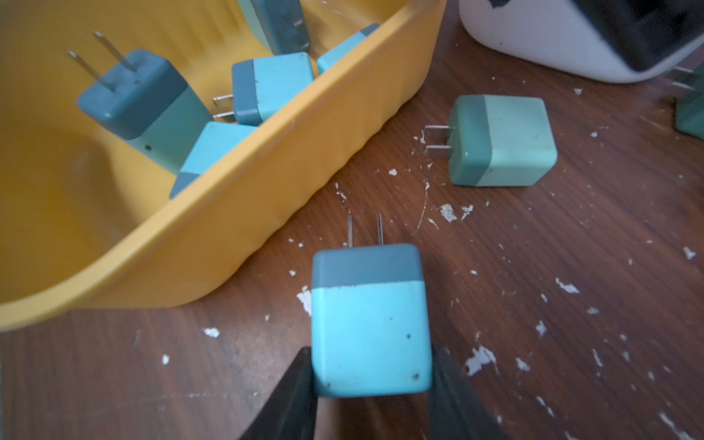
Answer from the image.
what depth is pixel (x=100, y=174) at
Use millimeters. Just the number.
=> 155
What's the as-the-crow-flies distance from the teal-blue plug at (x=369, y=320) to pixel (x=100, y=174)? Use millimeters. Just the number.
=> 192
What's the depth of the teal-blue plug at (x=369, y=320) in this frame? Use millimeters. Just the number.
=> 83
How long would a straight line from pixel (x=245, y=202) to pixel (x=477, y=235) be? Use millimeters. Just the number.
=> 120
300 mm — is pixel (x=265, y=274) closer than that to the camera? (Y/N)
=> Y
Give me the direct distance from pixel (x=324, y=404) to pixel (x=495, y=36). Use millimeters. Just the number.
=> 234
Compute the depth of pixel (x=238, y=82) in camera coordinates. Use millimeters. Just the number.
=> 143
